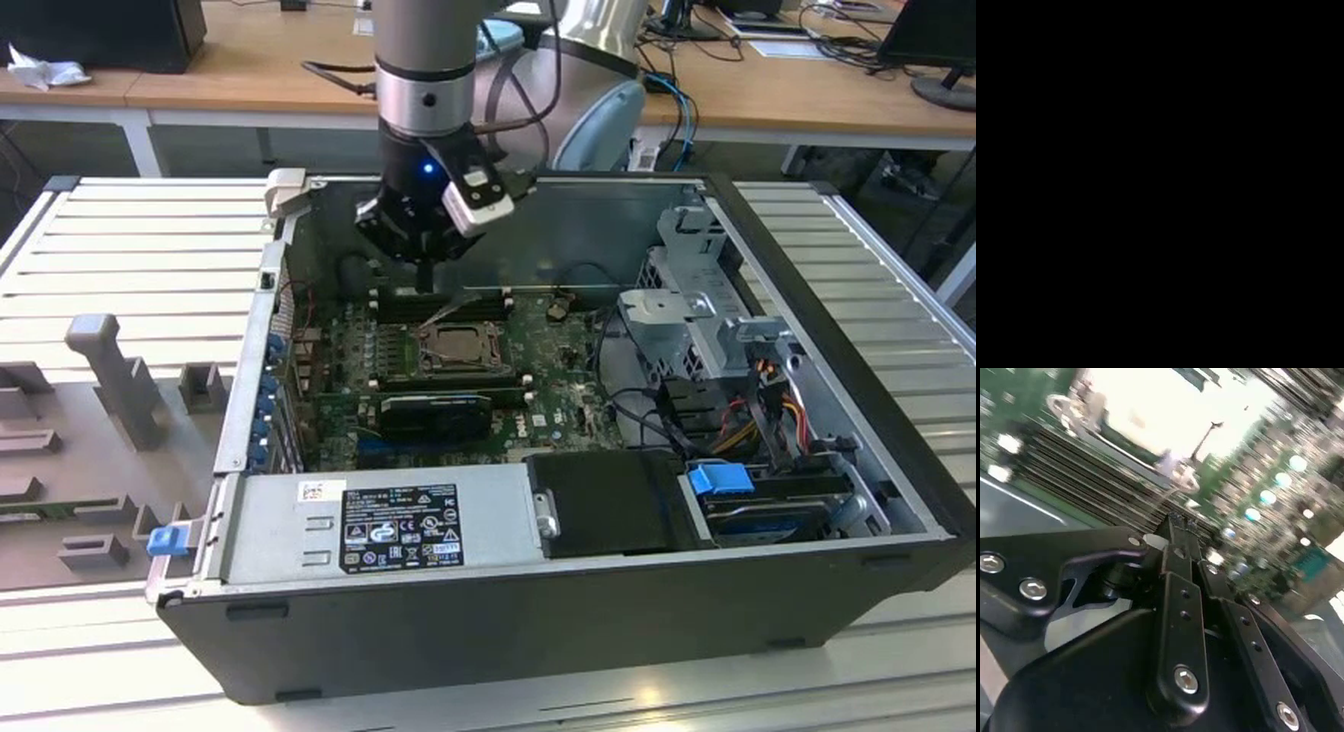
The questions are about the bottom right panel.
Q: Pick the farther one: the surface at <1327, 558> or the surface at <1119, 443>. Reply in plain English.
A: Between the surface at <1327, 558> and the surface at <1119, 443>, the object deeper in the scene is the surface at <1327, 558>.
Q: Say which is nearer to the lens: the thin lever rod at pixel <1204, 440> or the surface at <1238, 683>. Reply in plain English.
A: The nearer to the camera, of the thin lever rod at pixel <1204, 440> and the surface at <1238, 683>, is the surface at <1238, 683>.
Q: Range to the surface at <1229, 465>? Roughly is fine. Reply in plain English.
A: The surface at <1229, 465> is at a depth of 19 cm.
Q: What's the depth of the surface at <1120, 455> in this frame? Roughly is fine. Reply in plain English.
A: The image puts the surface at <1120, 455> at a depth of 19 cm.
Q: which is deeper the surface at <1339, 415> or the surface at <1264, 492>
Reply in plain English.
A: Between the surface at <1339, 415> and the surface at <1264, 492>, the greater distance from the camera belongs to the surface at <1264, 492>.
Q: So how far is the thin lever rod at pixel <1204, 440> from the surface at <1238, 683>? Roughly is fine. Reply in plain English.
A: A string stretched from the thin lever rod at pixel <1204, 440> to the surface at <1238, 683> would measure 14 cm.
